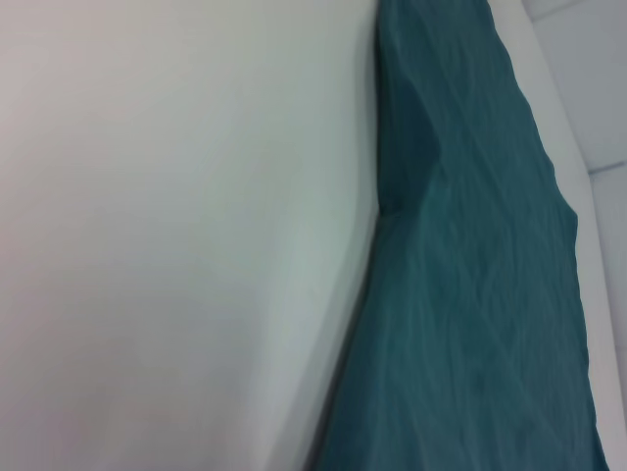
Please determine how far apart the spot at (x=345, y=250) and the shirt at pixel (x=470, y=293) are.
They're about 153 mm apart.

Say how far the spot at (x=290, y=183) is from the spot at (x=300, y=413).
About 88 mm, straight-line.

Say which is nearer to the lens: the spot at (x=290, y=183) or the shirt at pixel (x=470, y=293).
The spot at (x=290, y=183) sits closer.

closer one? the spot at (x=345, y=250) / the spot at (x=556, y=92)
Going with the spot at (x=345, y=250).

